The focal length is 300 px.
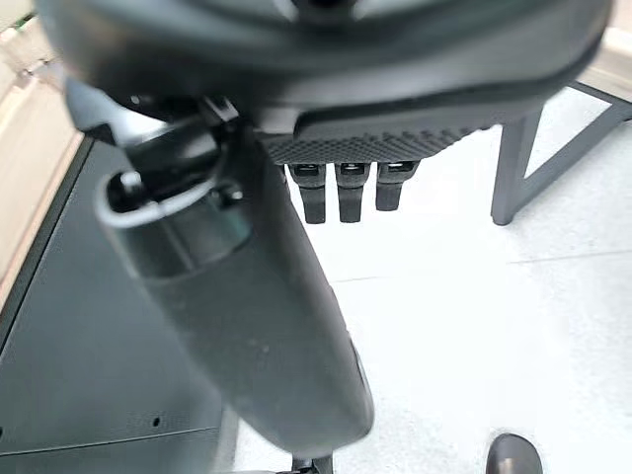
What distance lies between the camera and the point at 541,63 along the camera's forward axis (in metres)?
0.045

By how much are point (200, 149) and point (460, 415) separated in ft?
1.787

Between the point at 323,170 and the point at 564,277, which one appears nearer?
the point at 323,170

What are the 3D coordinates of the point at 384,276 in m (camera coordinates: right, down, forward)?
(0.133, 0.060, 0.586)

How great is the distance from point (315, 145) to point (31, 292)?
39.8cm

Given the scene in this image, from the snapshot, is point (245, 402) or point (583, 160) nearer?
point (245, 402)

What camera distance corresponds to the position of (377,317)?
559 millimetres

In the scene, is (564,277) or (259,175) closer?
(259,175)

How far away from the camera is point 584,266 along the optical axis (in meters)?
0.468

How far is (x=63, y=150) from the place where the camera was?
36.8 cm

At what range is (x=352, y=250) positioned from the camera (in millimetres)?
637

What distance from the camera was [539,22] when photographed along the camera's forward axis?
0.041 metres

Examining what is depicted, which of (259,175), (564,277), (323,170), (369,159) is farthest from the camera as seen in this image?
(564,277)

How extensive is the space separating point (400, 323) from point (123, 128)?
21.56 inches

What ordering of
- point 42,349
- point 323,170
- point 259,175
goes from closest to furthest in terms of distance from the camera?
1. point 259,175
2. point 323,170
3. point 42,349

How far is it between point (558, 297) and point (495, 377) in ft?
0.520

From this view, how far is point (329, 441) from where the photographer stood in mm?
75

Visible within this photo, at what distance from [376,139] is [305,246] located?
3.0 cm

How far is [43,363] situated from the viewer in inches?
12.43

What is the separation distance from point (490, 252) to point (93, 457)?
2.091ft

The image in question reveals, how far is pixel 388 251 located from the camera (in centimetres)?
60.4

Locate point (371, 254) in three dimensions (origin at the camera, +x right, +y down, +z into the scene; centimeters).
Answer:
(11.4, 1.6, 61.6)

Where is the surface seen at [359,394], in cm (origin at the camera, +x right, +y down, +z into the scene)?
(1.1, 3.9, 7.8)
